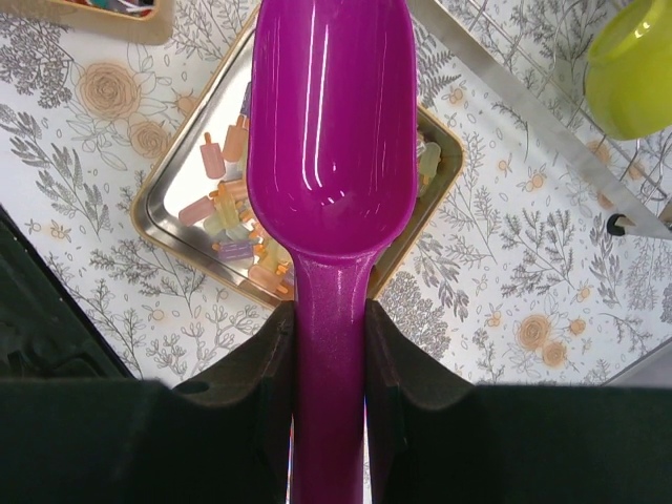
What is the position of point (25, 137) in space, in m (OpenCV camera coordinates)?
(-0.220, -0.085, 0.288)

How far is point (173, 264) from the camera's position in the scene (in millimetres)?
330

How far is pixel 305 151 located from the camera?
0.445ft

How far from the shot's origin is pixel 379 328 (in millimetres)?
112

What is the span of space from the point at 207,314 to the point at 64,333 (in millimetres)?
110

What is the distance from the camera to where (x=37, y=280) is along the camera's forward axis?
1.019 ft

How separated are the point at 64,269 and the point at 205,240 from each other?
0.351ft

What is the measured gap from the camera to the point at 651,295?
0.46 m

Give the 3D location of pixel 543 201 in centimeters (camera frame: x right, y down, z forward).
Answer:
(20.2, -5.4, 40.0)

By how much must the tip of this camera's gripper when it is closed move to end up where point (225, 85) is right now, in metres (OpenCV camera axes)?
(-0.081, -0.146, 0.155)

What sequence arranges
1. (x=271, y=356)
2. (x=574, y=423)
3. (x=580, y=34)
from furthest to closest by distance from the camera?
(x=580, y=34) → (x=271, y=356) → (x=574, y=423)

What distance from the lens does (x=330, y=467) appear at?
122mm

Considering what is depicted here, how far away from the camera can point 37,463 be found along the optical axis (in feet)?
0.10

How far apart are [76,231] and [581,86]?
45.6cm

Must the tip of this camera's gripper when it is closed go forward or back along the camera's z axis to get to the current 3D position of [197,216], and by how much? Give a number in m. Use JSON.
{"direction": "forward", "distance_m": 0.170}

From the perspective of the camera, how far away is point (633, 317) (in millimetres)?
459

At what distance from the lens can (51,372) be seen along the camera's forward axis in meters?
0.33

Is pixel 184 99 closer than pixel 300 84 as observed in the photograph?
No

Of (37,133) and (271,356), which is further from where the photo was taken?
(37,133)

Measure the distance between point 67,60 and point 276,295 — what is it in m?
0.23

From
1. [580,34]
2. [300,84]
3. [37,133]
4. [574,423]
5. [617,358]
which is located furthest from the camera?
[617,358]

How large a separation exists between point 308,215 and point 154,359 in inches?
10.75

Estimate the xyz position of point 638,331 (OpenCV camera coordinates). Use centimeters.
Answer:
(34.5, 8.5, 46.6)

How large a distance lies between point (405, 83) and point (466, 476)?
0.408 ft

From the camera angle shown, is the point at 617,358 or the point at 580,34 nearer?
the point at 580,34

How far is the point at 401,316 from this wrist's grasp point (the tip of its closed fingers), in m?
0.25

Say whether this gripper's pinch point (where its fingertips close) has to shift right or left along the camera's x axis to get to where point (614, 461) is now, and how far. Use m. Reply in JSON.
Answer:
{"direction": "right", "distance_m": 0.022}
